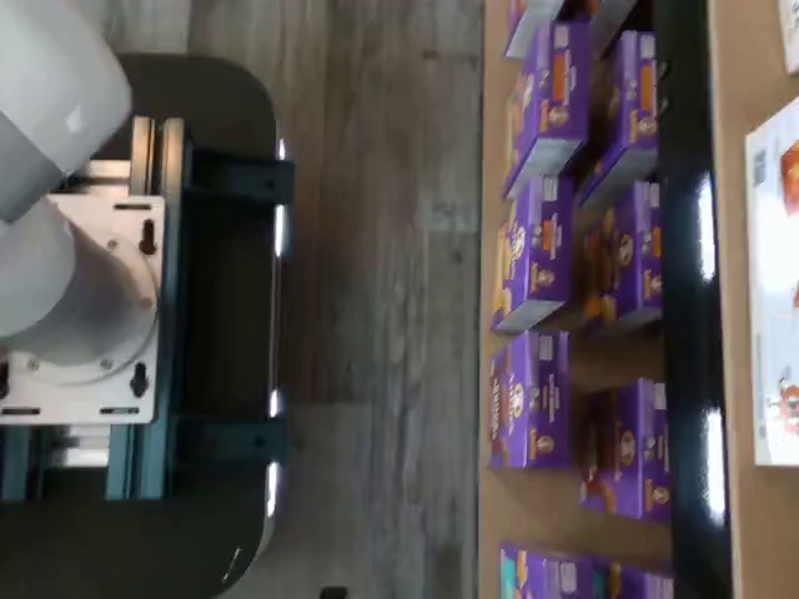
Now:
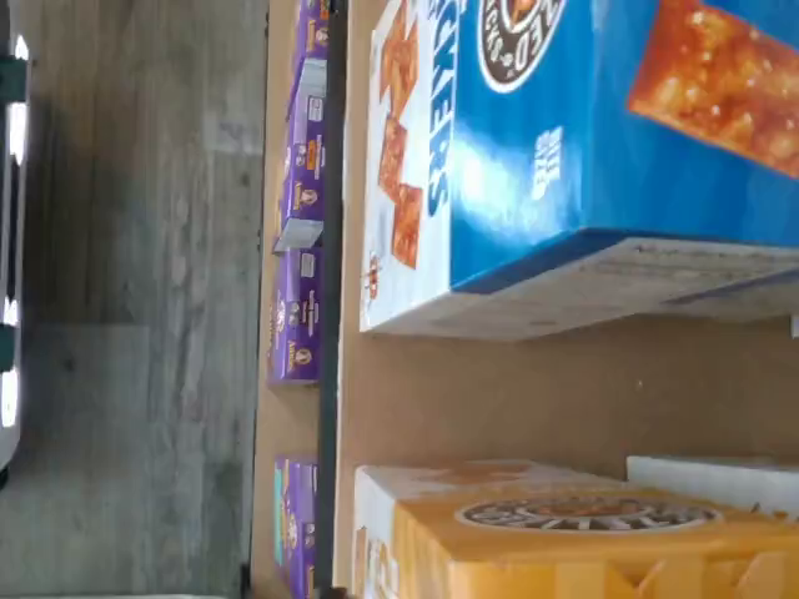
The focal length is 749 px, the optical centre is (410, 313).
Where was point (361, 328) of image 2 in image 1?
[758, 461]
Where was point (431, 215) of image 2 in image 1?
out of view
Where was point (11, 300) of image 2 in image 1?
[273, 390]
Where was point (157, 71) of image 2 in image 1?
[376, 158]
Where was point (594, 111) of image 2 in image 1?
out of view
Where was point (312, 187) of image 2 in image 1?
[548, 267]
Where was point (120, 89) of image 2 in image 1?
[343, 177]
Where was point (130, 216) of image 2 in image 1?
[352, 298]
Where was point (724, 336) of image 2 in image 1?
out of view
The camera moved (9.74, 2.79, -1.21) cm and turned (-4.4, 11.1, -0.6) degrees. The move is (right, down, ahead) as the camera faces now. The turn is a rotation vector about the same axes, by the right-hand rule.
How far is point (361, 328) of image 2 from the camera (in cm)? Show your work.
Same point in image 1: (758, 461)
Lens distortion: small
Without the rotation = (758, 461) rotated by (4.4, -11.1, 0.6) degrees = (590, 397)
Parallax in x = 590 − 361 = 229 px
Pixels from centre = 590 − 410 = 180 px
Depth = (focal length × move right − pixels from centre × move ahead) / parallax = (749 × 9.74 − 180 × (-1.21)) / 229 = (7295.26 − (-217.8)) / 229 = 7513.06 / 229 = 32.8 cm
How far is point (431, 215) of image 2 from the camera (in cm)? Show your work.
Same point in image 1: out of view, so can't triangulate
Depth ≈ 22.9 cm
